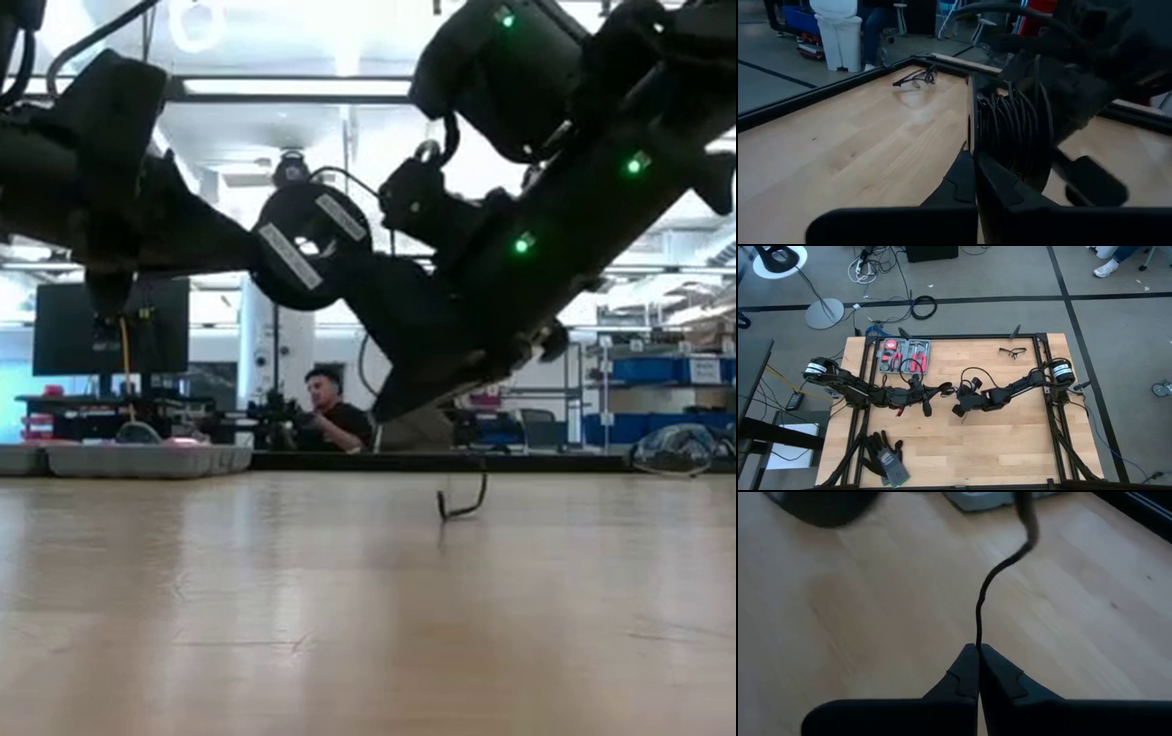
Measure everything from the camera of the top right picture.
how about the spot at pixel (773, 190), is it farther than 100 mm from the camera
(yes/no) yes
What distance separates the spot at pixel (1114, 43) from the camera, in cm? about 15.7 cm
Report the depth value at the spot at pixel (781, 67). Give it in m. about 2.426 m
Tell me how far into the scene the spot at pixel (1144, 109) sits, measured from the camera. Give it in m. about 0.549 m
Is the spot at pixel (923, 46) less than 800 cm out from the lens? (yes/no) yes
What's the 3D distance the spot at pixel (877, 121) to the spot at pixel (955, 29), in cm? about 467.6 cm
